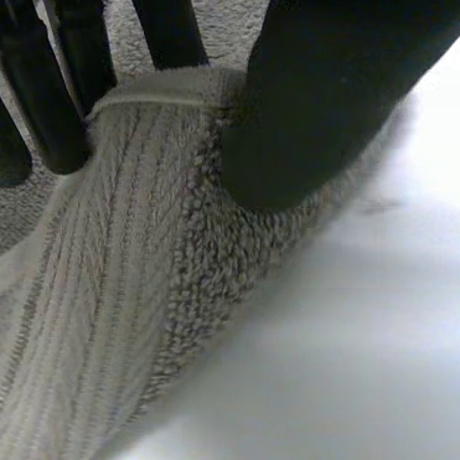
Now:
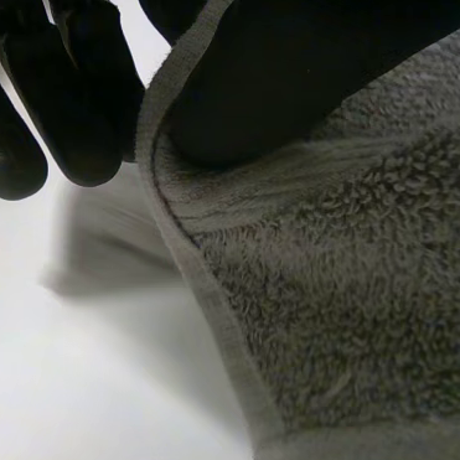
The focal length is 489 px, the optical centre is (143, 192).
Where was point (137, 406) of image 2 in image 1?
out of view
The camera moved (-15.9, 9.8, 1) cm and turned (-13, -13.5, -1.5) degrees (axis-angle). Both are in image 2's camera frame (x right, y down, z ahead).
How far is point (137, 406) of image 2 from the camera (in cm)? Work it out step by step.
Same point in image 1: out of view, so can't triangulate
Depth: about 26.5 cm
